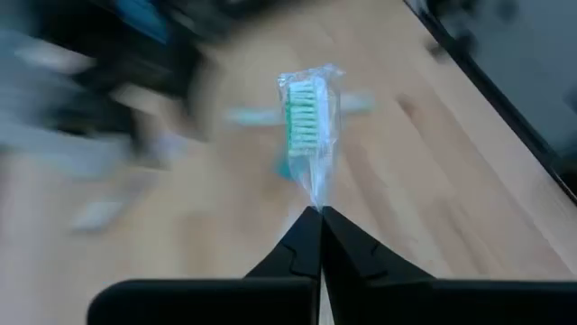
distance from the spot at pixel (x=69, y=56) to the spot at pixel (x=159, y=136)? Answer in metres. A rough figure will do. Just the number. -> 0.21
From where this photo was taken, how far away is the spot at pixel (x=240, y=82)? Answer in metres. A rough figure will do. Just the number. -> 0.43
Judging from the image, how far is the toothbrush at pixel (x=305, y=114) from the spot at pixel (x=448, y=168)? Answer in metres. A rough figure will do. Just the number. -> 0.25
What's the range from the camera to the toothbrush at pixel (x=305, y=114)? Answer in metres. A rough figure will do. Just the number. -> 0.13
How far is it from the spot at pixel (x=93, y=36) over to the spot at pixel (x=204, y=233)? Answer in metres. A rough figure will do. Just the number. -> 0.22
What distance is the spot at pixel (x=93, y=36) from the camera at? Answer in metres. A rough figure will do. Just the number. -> 0.22
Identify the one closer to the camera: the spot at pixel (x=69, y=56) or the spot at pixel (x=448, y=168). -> spot at pixel (x=69, y=56)
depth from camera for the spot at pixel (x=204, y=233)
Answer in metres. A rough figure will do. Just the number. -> 0.35
